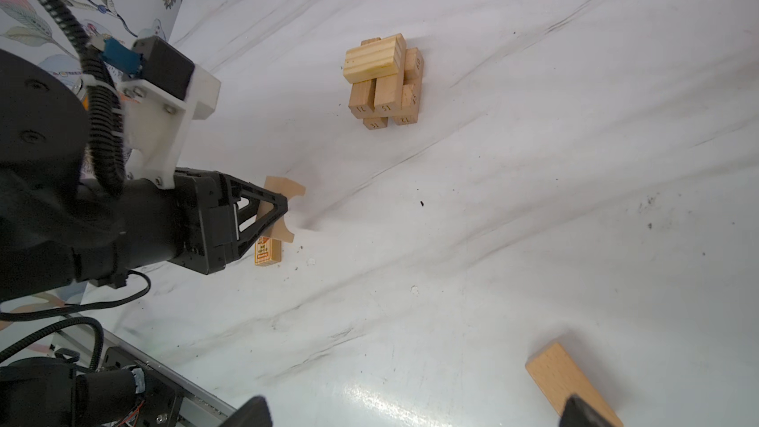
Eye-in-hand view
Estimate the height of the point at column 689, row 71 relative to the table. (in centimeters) 0.0 cm
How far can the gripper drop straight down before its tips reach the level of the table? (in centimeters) 17.9 cm
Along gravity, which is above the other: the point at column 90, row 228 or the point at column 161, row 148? The point at column 90, row 228
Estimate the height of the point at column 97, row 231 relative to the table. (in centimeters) 19.3 cm
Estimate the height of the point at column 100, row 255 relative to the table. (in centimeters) 18.5 cm
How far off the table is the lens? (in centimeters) 27.4 cm
